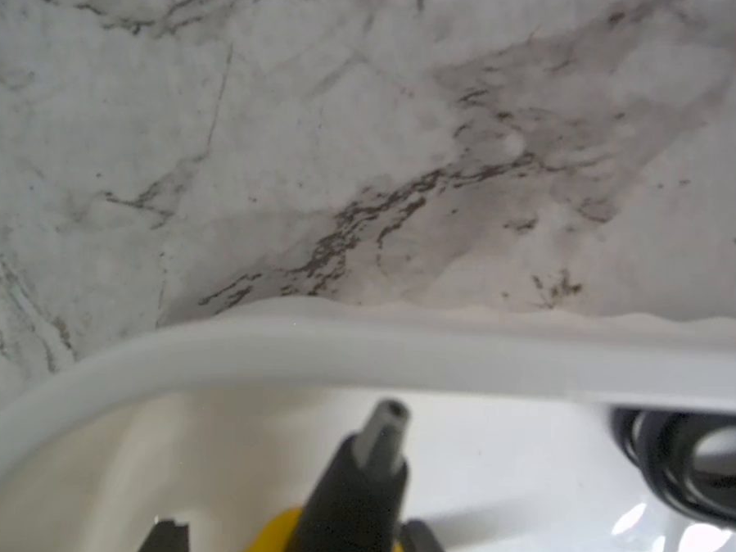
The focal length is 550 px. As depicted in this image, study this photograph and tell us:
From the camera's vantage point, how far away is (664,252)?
12.1 cm

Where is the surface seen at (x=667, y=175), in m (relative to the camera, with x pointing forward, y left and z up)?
(0.118, -0.057, 0.019)

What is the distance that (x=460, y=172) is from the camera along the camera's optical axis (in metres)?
0.11

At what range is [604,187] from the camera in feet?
0.39

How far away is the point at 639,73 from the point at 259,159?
75 mm

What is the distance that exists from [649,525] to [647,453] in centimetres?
2.0

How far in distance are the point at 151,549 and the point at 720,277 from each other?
117 mm

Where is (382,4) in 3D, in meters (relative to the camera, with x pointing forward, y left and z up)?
(0.106, -0.002, 0.050)

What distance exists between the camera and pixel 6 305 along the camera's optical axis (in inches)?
4.33

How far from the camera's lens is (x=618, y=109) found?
0.11m

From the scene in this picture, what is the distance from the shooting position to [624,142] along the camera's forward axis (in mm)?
116

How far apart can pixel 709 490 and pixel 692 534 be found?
0.01m

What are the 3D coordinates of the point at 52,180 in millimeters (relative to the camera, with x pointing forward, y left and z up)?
(106, 67, 19)

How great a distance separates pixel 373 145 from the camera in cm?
11.1

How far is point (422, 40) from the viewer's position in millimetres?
108

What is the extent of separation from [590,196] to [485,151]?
0.074 ft

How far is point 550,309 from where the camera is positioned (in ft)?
0.40

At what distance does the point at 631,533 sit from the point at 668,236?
0.06 m
